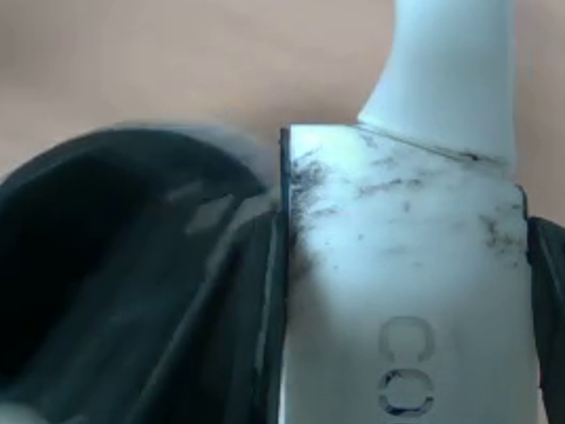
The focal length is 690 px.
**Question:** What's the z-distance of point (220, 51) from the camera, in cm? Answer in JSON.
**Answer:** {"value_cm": 59.9}

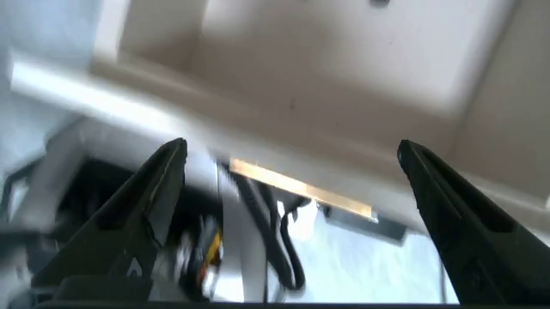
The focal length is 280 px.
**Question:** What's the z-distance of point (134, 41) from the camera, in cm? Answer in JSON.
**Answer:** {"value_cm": 22.5}

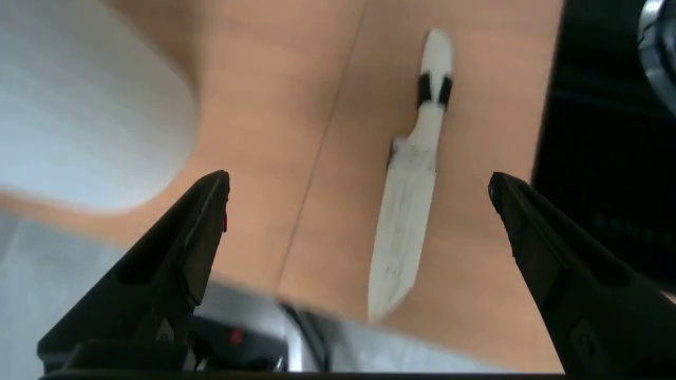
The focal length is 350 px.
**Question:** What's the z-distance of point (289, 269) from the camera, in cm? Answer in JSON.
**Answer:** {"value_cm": 31.5}

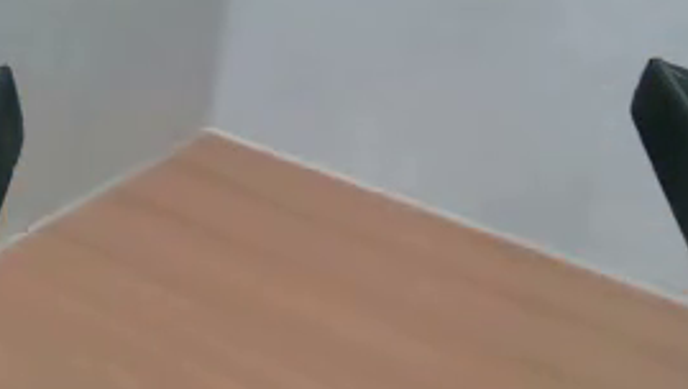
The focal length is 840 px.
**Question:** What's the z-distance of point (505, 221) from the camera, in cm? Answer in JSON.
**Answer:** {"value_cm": 105.0}

